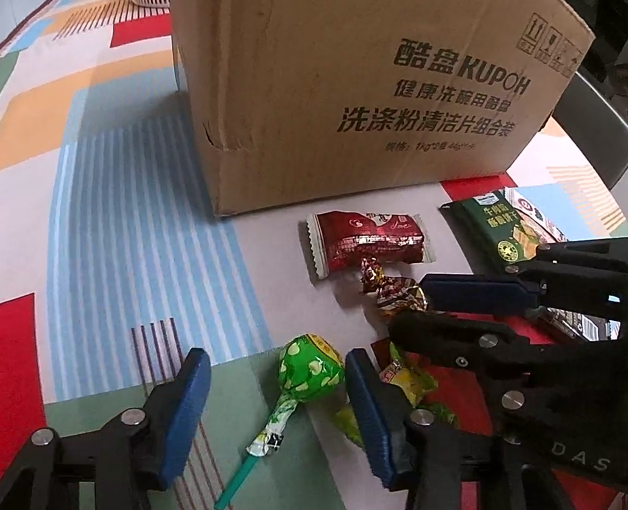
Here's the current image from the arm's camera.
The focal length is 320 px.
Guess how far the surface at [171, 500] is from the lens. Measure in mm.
86mm.
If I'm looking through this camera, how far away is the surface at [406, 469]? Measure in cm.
6.3cm.
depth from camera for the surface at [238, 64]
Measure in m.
0.085m.
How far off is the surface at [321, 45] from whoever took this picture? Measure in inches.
3.5in.
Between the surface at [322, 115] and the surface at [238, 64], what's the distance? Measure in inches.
1.6in.
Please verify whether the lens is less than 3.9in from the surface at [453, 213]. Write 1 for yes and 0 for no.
0
